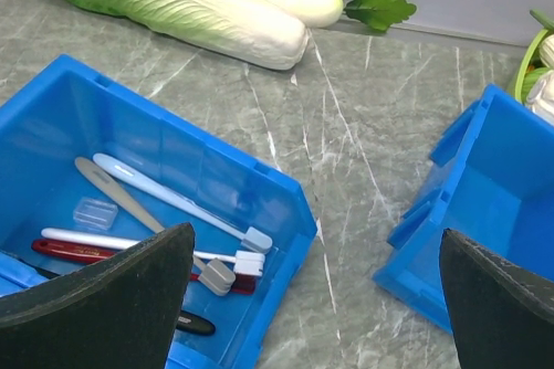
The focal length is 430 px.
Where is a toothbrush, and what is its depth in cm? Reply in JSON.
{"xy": [253, 239], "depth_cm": 39.9}
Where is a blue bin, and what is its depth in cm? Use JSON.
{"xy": [72, 112], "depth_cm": 34.8}
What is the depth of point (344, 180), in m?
0.49
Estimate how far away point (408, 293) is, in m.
0.41
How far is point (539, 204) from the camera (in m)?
0.52
